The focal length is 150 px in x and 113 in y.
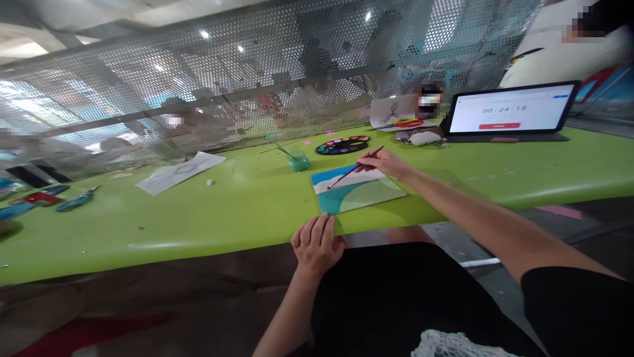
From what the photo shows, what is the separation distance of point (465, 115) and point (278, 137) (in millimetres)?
717

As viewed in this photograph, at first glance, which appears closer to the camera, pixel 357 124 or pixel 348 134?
pixel 348 134

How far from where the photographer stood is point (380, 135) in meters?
0.61

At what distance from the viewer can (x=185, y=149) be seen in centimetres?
87.8

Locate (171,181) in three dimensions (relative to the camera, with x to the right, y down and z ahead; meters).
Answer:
(-0.587, 0.018, 0.600)

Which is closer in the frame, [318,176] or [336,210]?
[336,210]

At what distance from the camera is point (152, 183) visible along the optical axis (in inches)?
24.26

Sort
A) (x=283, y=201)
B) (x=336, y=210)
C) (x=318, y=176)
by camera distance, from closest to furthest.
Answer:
(x=336, y=210) → (x=283, y=201) → (x=318, y=176)

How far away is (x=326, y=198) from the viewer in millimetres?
355

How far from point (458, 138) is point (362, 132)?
32.6cm

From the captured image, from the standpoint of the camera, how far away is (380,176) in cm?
38.8

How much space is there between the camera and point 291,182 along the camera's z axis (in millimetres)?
443

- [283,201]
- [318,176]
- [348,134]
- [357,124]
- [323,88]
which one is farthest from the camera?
[323,88]

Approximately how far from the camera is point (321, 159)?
534 mm

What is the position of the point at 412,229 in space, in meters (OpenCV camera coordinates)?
(0.326, 0.247, 0.558)

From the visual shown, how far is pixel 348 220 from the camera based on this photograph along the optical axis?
11.72 inches

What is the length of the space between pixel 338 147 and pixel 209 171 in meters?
0.53

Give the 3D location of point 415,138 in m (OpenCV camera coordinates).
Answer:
(0.290, -0.163, 0.481)

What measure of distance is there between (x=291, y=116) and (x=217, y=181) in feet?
2.51

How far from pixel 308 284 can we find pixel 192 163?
79.1 centimetres

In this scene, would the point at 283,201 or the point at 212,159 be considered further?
the point at 212,159

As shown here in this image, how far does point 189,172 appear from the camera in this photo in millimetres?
634

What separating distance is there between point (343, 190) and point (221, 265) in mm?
958
